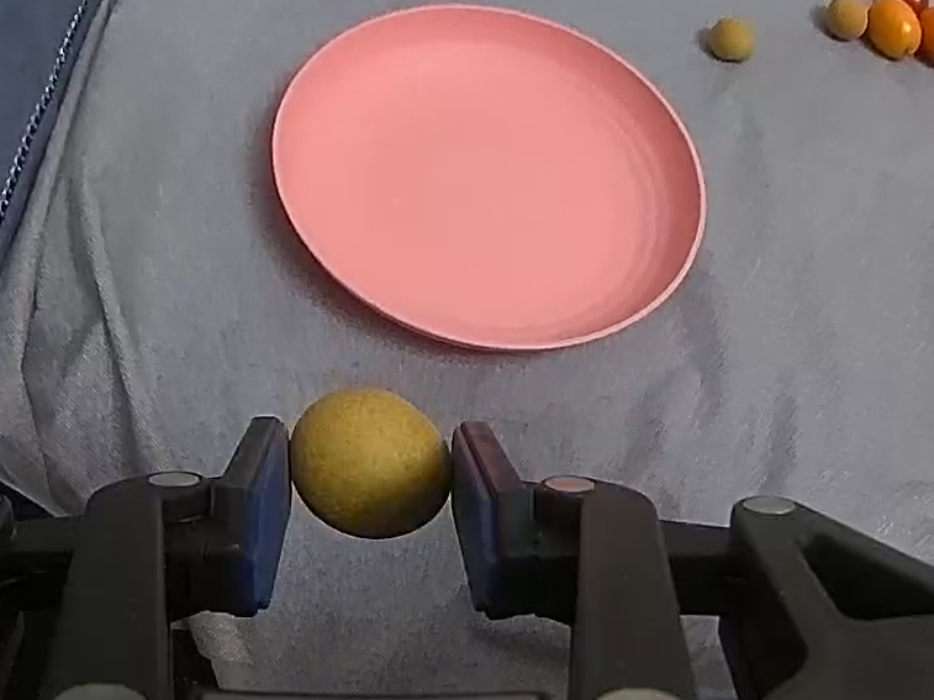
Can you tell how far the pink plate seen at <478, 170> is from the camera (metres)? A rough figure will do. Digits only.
0.43

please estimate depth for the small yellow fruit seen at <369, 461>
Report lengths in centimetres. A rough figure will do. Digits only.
13

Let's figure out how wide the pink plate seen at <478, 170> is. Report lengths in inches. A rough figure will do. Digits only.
8

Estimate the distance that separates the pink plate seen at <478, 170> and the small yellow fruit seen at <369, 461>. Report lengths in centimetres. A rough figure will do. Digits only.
31

